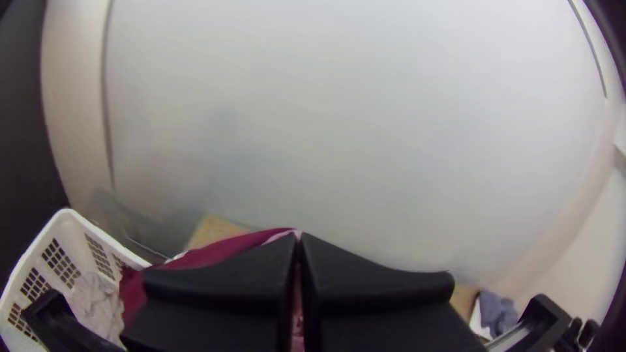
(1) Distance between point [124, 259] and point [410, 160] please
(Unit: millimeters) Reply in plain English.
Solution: Straight-line distance, point [124, 259] to point [410, 160]: 729 mm.
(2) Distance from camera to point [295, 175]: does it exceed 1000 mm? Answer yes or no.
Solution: no
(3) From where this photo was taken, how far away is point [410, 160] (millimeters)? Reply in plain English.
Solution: In this image, the depth of point [410, 160] is roughly 468 mm.
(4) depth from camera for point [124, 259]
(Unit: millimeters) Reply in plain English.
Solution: From the lens, point [124, 259] is about 408 mm away.
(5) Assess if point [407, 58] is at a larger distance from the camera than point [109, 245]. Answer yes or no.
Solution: no
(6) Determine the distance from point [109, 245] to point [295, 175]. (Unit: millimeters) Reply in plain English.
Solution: A straight line from point [109, 245] to point [295, 175] would be 505 mm long.
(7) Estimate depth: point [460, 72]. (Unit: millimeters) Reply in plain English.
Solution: The distance between the camera and point [460, 72] comes out to 333 mm.
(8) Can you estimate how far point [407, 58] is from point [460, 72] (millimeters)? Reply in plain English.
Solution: Taking depth into account, point [460, 72] and point [407, 58] are 128 mm apart.
